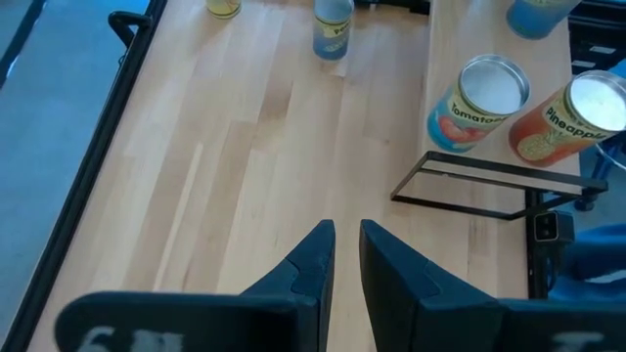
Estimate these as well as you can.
### Looking at the wrist camera feed, what's the up/down separation between the pineapple can @ column 572, row 117 and the gripper's pointing line, in m? Digits only. Count down as positive.
-0.008

### how far forward along the approach axis is the tomato can @ column 479, row 103 relative to the finger tips
(in m) Digits only.
0.216

### What lateral offset separates the pineapple can @ column 572, row 117 from the gripper's fingertips, in m? Digits only. Positive means right.
+0.241

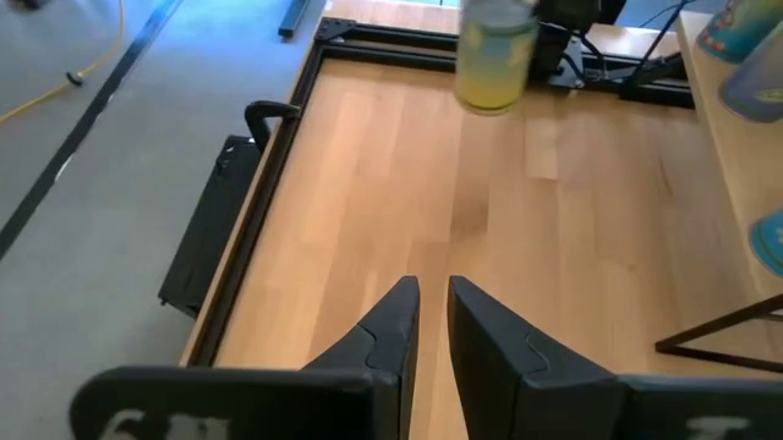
### Looking at the wrist camera feed, what's the up/down separation between the yellow-green label @ column 494, row 55 and the gripper's pointing line, in m? Digits only. Use signs: + is down.
-0.077

### how far forward along the approach axis is the yellow-green label @ column 494, row 55 relative to the finger tips
(in m) Digits only.
0.284

### What lateral offset separates the yellow-green label @ column 494, row 55 from the gripper's fingertips, in m? Digits only. Use signs: + is right.
+0.077

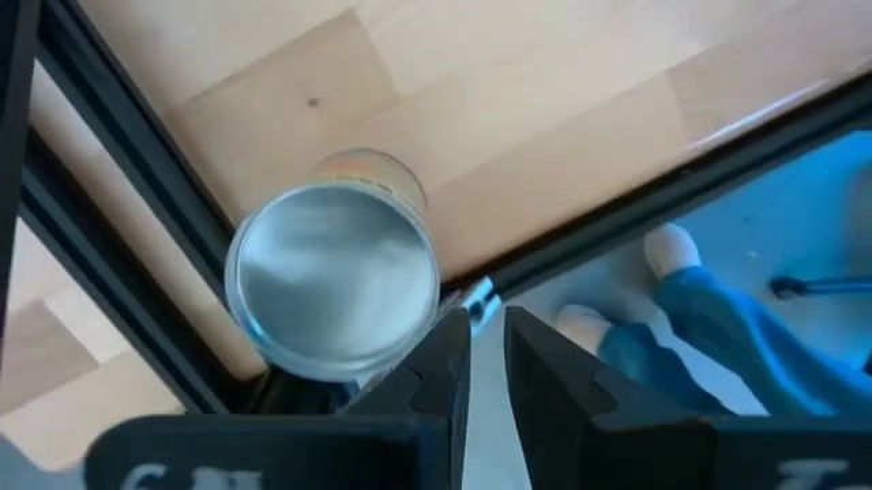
### how far forward along the approach axis is the can @ column 334, row 278 relative to the finger tips
(in m) Digits only.
0.046

### What lateral offset separates the can @ column 334, row 278 from the gripper's fingertips, in m? Digits only. Count right as positive.
-0.047

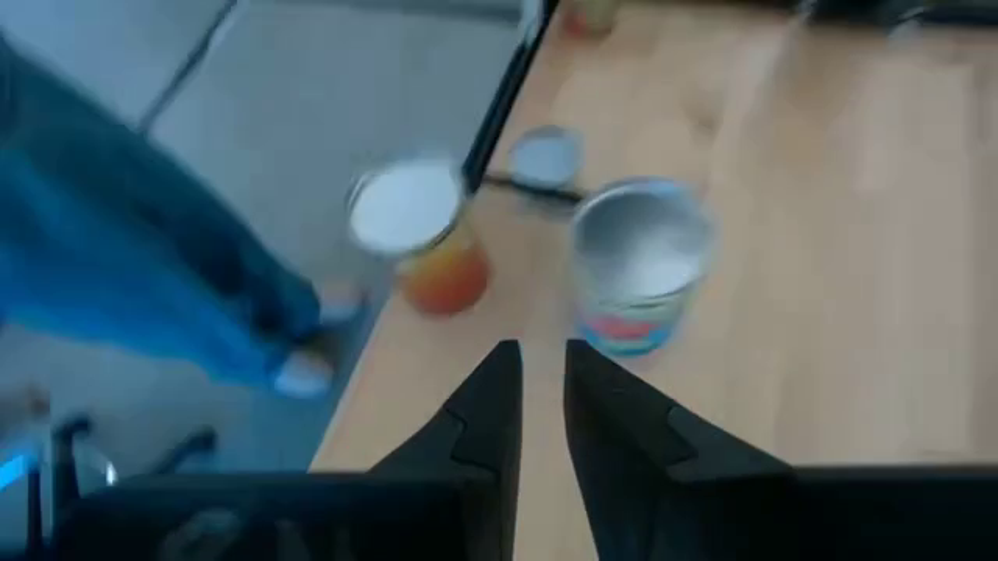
### how far forward along the approach axis is the can @ column 640, row 267 relative to the finger tips
(in m) Digits only.
0.139

### What lateral offset separates the can @ column 640, row 267 from the gripper's fingertips, in m? Digits only. Positive means right.
+0.058

